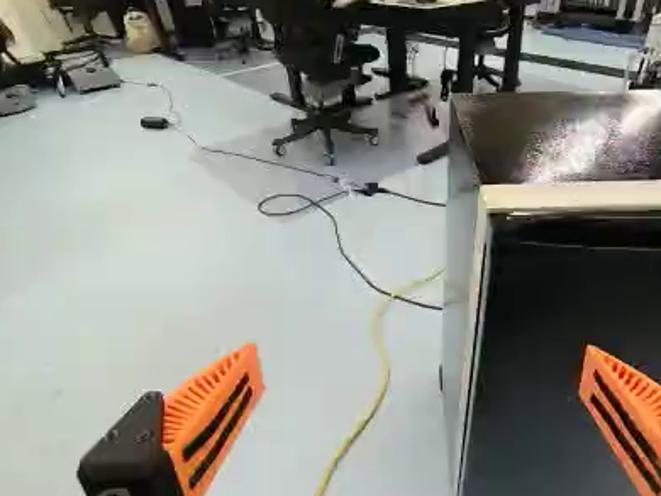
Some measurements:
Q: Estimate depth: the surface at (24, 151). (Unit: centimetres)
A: 305.3 centimetres.
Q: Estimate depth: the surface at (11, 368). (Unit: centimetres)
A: 143.7 centimetres.
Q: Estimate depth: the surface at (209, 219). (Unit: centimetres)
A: 204.0 centimetres.
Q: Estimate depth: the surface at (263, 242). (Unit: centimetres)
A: 181.4 centimetres.
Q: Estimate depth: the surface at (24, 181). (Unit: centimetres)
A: 264.1 centimetres.
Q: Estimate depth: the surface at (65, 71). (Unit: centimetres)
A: 412.5 centimetres.
